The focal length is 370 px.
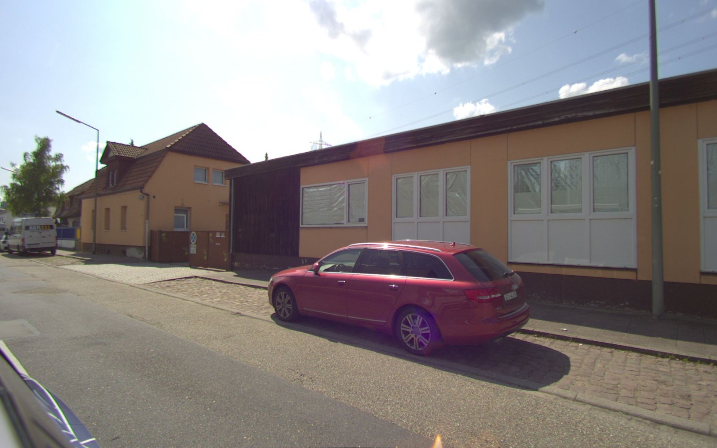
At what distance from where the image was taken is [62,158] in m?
45.8

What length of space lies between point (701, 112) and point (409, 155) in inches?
221

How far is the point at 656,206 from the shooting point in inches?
246

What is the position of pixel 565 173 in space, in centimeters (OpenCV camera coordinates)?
(428, -95, 749)

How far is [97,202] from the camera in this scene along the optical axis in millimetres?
26095

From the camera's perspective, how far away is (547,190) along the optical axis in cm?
766

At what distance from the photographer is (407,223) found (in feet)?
32.3

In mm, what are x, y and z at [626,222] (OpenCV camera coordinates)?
(4988, -8, 6802)

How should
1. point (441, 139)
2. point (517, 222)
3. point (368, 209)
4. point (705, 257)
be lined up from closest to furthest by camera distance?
point (705, 257), point (517, 222), point (441, 139), point (368, 209)

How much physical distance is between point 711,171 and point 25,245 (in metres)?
33.4

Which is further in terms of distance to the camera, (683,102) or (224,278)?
(224,278)

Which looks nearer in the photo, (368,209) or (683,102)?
(683,102)

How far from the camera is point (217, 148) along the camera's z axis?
24.1 metres

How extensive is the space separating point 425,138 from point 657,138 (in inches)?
181

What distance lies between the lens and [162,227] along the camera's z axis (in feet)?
66.7

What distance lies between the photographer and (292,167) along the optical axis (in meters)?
12.9

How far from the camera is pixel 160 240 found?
20.2 m

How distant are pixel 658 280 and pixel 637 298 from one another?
2.02 ft

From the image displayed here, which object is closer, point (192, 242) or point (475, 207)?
point (475, 207)

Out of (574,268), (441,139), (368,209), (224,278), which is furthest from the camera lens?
(224,278)

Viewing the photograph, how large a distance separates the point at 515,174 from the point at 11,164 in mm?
68157

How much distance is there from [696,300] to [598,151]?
291 centimetres

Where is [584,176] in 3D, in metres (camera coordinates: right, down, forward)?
(4.49, -0.87, 7.21)
